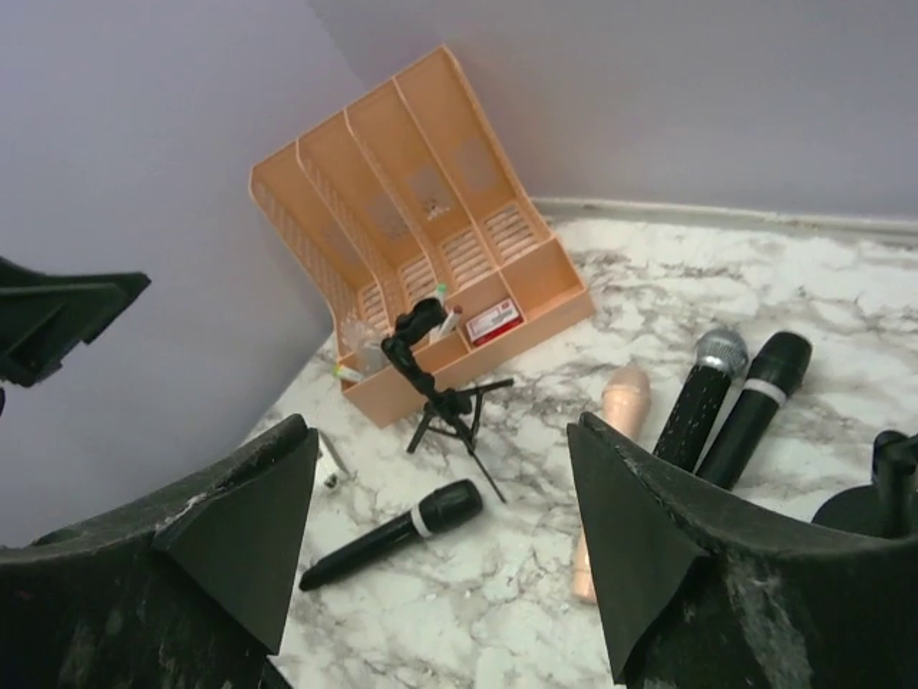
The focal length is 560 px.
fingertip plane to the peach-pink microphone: 0.25m.
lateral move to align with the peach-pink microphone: 0.17m right.
